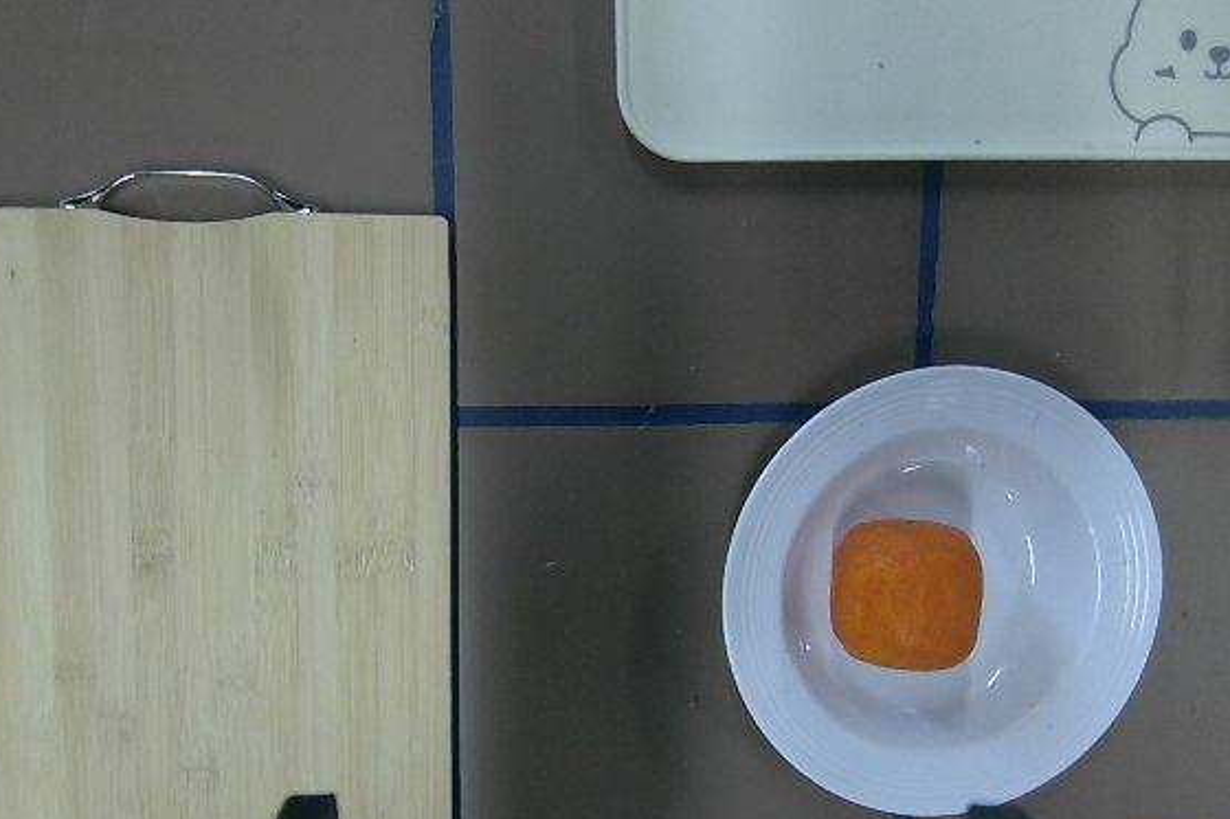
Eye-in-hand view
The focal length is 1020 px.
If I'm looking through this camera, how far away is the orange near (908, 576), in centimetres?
I'd say 47.3cm.
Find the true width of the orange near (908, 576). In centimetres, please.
Best guess: 6.6cm.
